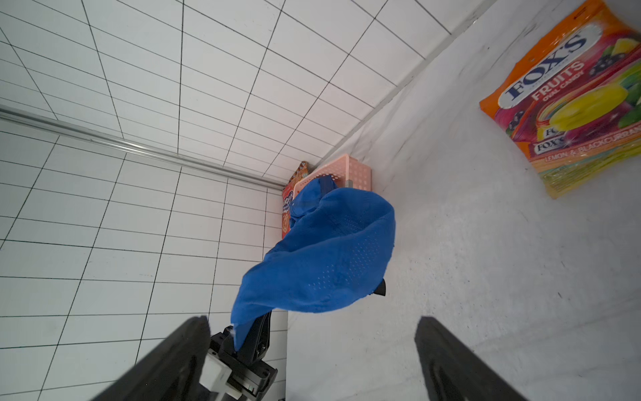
Horizontal side of the pink basket located at (x=350, y=173) where the fingertips appear: left
The sideways direction that takes the gripper away from the orange bag located at (x=566, y=102) is left.
best vertical move in the frame to get away from the orange bag located at (x=566, y=102): down
toward the pink basket located at (x=350, y=173), the camera-relative depth direction for the orange bag located at (x=566, y=102): farther
